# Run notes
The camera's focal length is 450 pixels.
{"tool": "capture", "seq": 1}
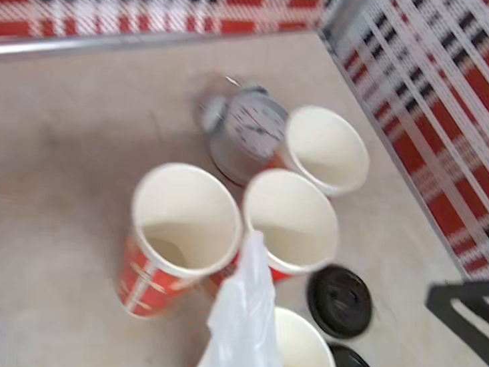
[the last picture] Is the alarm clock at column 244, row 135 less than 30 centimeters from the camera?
No
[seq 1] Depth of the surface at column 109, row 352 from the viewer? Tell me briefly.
Roughly 43.0 centimeters from the viewpoint.
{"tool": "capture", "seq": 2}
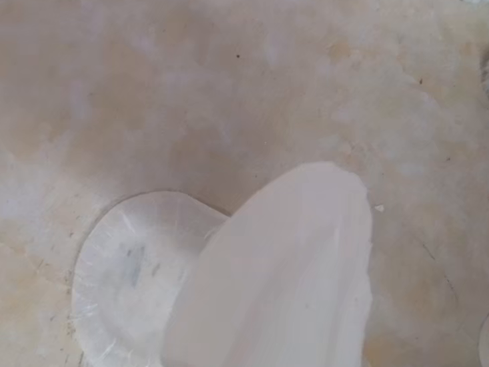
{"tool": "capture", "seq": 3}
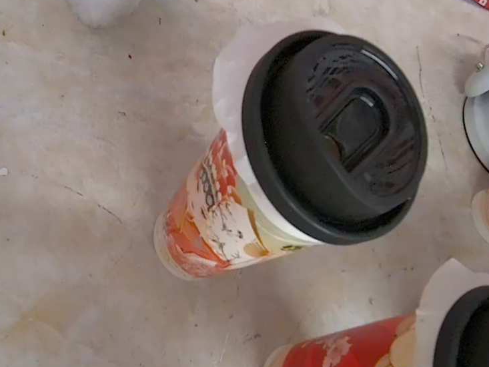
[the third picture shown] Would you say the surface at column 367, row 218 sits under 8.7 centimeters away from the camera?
No
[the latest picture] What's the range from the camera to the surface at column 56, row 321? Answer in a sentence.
The surface at column 56, row 321 sits about 27.5 centimeters away.
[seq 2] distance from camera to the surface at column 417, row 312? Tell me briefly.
Estimated at 32.6 centimeters.
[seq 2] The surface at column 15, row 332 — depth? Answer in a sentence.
That's 23.6 centimeters.
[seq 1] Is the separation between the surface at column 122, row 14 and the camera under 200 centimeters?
Yes
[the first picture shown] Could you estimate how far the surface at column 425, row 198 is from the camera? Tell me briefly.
Roughly 80.6 centimeters from the viewpoint.
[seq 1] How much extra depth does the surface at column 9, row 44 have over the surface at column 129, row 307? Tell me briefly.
Approximately 12.1 centimeters.
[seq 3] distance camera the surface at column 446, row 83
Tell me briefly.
Roughly 58.1 centimeters from the viewpoint.
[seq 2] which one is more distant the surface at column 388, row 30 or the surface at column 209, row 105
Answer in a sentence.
The surface at column 388, row 30 sits farther back.
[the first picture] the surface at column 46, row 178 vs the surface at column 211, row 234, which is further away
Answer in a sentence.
The surface at column 46, row 178 is deeper.
